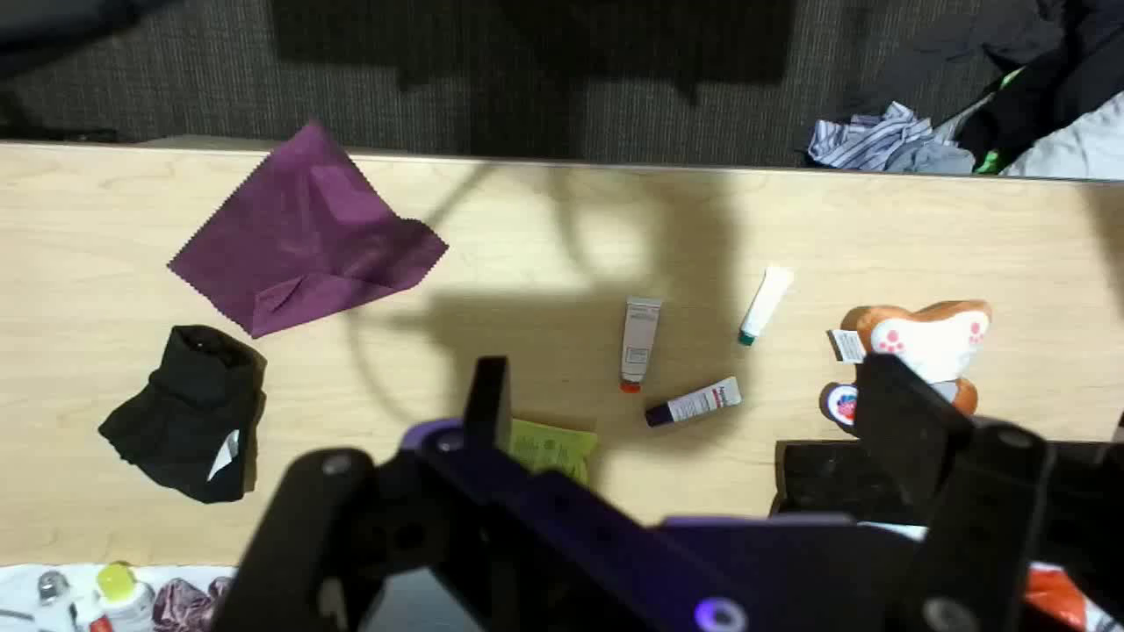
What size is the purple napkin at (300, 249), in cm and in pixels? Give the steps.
Actual span ~ 12.5 cm
Edge pixels: (236, 188), (359, 305)
Span in pixels = sqrt((359 - 236)**2 + (305 - 188)**2) = 170 px
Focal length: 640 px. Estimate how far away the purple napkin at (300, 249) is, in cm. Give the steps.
Depth = focal length * actual span / span in pixels = 640 * 12.5 / 170 = 47.1 cm
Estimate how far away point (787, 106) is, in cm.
120.7
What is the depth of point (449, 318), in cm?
53.0
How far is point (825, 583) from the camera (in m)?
0.085
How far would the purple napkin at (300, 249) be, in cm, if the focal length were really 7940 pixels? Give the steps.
Depth = focal length * actual span / span in pixels = 7940 * 12.5 / 170 = 583.8 cm
